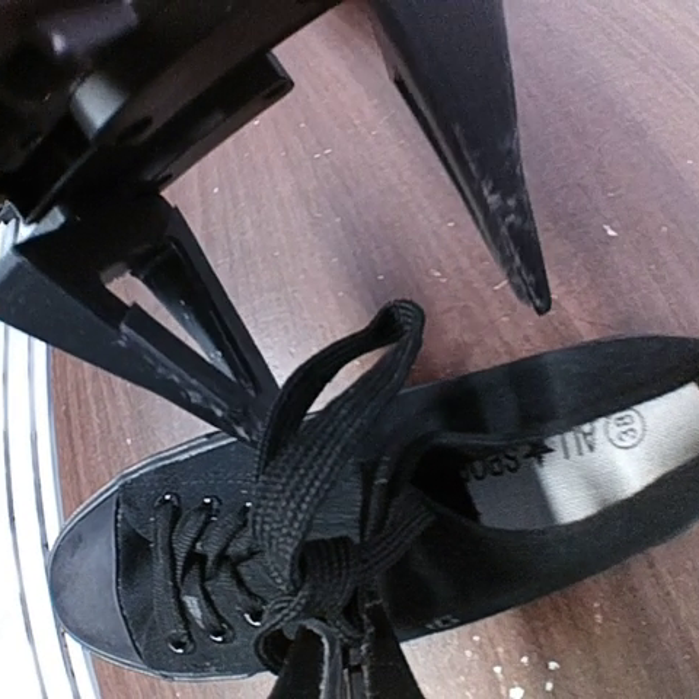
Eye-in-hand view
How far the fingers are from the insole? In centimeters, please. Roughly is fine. 8 centimetres.
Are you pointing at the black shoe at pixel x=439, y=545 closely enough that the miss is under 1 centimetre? No.
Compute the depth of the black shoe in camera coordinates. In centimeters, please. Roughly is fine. 11 centimetres.
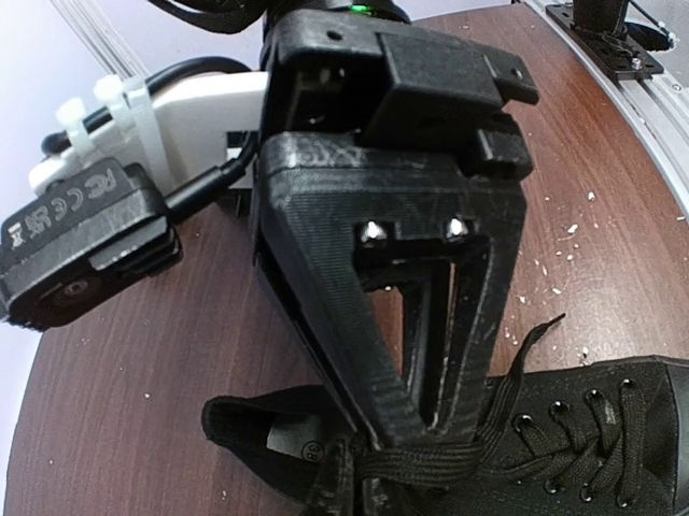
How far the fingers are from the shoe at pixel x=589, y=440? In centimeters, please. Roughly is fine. 9 centimetres.
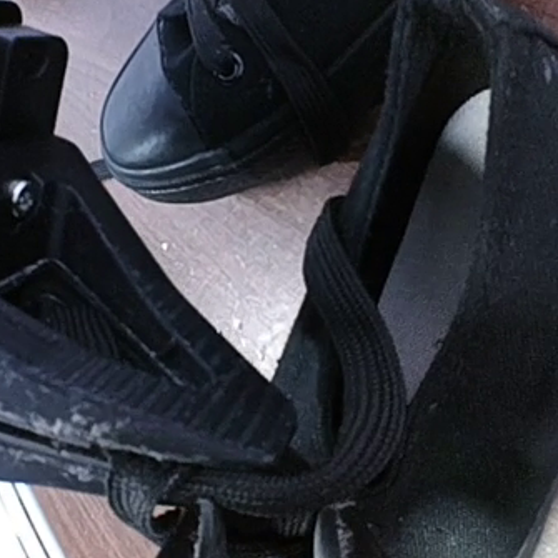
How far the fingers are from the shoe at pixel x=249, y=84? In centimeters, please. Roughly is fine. 11 centimetres.
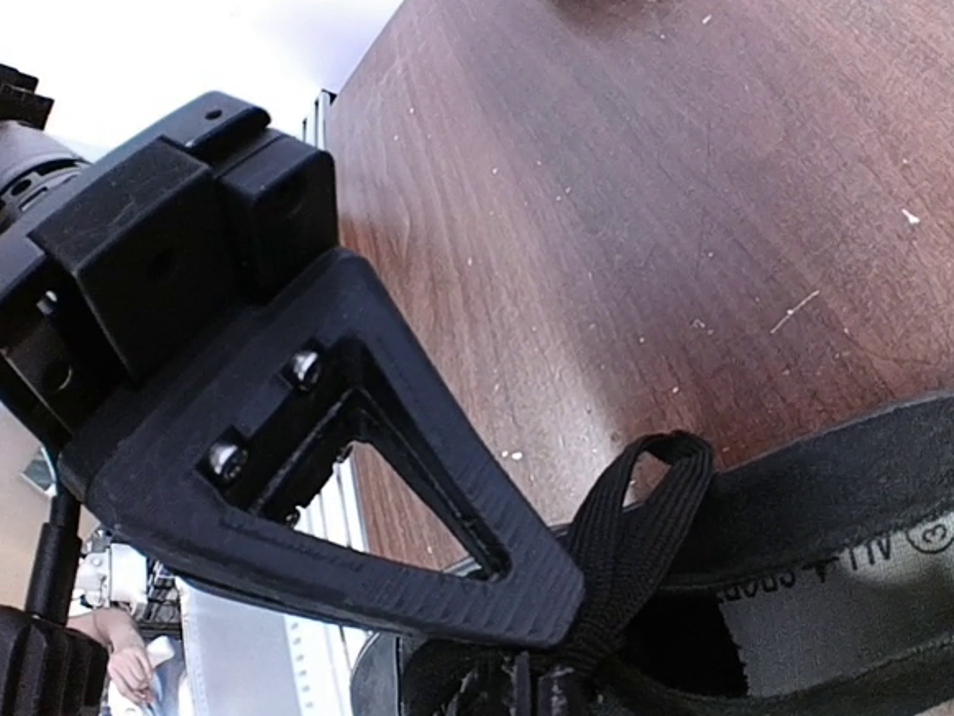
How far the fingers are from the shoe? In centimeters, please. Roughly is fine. 7 centimetres.
